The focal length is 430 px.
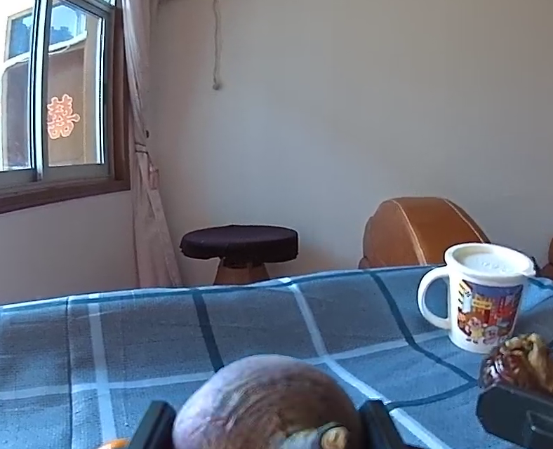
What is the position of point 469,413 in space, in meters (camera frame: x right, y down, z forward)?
(0.156, 0.144, 0.293)

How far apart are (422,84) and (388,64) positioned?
0.229 meters

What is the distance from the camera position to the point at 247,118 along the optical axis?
251.8cm

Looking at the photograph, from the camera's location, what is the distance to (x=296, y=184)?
2.527 m

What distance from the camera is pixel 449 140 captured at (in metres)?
2.373

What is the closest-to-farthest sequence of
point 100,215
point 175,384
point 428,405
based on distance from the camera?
point 428,405, point 175,384, point 100,215

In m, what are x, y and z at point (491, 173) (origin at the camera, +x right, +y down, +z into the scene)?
(1.290, -0.351, 2.361)

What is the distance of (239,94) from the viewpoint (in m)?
2.505

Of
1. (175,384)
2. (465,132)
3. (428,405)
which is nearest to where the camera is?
(428,405)

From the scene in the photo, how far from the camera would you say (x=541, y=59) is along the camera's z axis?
7.305 feet

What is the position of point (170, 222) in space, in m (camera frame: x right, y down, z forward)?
(-0.656, -0.021, 2.611)

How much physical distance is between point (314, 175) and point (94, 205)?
123.8 centimetres

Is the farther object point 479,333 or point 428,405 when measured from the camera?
point 479,333

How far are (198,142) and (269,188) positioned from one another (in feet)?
1.692

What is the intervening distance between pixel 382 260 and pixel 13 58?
5.866ft

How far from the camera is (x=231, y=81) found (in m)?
2.500

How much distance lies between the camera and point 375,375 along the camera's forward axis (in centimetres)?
36.2

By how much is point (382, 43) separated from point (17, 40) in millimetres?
1928

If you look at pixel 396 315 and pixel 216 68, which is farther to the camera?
pixel 216 68

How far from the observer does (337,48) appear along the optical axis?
94.40 inches

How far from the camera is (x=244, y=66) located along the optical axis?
2.483 m

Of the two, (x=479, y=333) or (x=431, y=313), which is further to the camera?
(x=431, y=313)

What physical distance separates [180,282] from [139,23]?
154.5 cm
